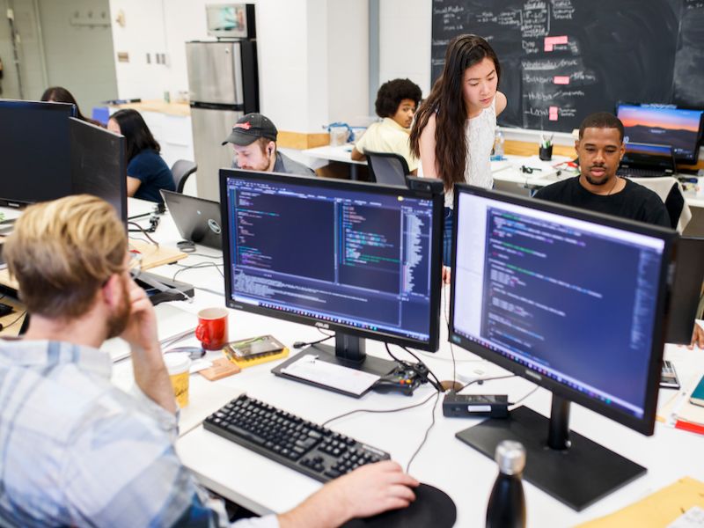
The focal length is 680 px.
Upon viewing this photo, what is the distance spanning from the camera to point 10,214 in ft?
10.1

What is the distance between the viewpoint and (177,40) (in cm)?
638

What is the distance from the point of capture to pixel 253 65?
5.44 m

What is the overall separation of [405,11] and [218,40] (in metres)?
1.54

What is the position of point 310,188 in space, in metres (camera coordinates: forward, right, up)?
(1.57, -0.10, 0.17)

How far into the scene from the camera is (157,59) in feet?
21.9

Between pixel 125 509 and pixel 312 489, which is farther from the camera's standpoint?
pixel 312 489

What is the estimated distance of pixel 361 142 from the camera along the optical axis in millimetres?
4574

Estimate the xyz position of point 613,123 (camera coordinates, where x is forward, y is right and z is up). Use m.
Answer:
(2.83, 1.08, 0.58)

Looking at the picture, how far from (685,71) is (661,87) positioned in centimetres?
16

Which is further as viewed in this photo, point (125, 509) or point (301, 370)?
point (301, 370)

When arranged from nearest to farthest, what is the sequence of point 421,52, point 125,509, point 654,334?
point 125,509
point 654,334
point 421,52

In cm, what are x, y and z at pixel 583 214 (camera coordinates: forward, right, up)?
(116, 39, 8)

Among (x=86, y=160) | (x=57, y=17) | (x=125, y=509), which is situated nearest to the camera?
(x=125, y=509)

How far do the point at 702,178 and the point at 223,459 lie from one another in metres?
3.48

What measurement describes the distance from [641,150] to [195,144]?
11.9 feet

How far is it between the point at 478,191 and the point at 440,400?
0.51 metres

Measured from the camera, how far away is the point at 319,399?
1.58 metres

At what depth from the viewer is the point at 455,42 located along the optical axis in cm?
282

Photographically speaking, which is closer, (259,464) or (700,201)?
(259,464)

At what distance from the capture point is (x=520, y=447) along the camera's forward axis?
1.02 m

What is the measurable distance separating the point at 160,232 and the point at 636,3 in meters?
3.28

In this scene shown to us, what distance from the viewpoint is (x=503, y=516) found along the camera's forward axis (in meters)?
1.05
